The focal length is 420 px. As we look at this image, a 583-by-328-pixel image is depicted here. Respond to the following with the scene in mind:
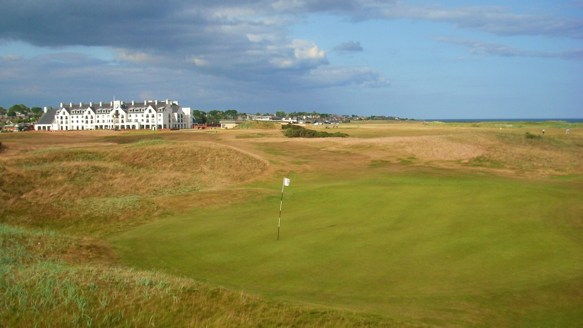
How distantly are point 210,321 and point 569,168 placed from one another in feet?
126

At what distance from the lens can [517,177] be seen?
32031mm

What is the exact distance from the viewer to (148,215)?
1917 centimetres

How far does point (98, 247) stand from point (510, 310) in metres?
11.7

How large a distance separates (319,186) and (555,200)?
13.3m

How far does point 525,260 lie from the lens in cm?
1250

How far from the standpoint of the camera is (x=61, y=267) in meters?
9.21

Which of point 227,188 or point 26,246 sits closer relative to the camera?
point 26,246

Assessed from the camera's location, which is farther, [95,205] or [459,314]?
[95,205]

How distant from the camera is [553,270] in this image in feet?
38.3

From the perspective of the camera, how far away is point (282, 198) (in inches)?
956

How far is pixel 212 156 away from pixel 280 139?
3717cm

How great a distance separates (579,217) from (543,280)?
9.31m

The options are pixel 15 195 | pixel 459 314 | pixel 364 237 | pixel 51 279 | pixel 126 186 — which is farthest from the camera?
pixel 126 186

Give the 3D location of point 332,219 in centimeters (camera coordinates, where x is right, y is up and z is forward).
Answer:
(171, -233, 1761)

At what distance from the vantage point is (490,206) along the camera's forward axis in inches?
775

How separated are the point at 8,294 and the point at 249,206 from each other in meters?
15.2

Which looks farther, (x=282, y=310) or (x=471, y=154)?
(x=471, y=154)

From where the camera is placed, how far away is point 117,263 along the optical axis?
12.0 metres

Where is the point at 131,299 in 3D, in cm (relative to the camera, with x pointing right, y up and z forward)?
(-268, -227, 704)

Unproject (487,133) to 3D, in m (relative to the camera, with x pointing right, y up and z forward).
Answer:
(24.48, 3.79, 52.44)

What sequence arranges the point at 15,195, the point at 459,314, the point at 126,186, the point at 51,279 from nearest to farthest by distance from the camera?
the point at 51,279, the point at 459,314, the point at 15,195, the point at 126,186

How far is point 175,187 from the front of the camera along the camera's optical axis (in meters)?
26.6
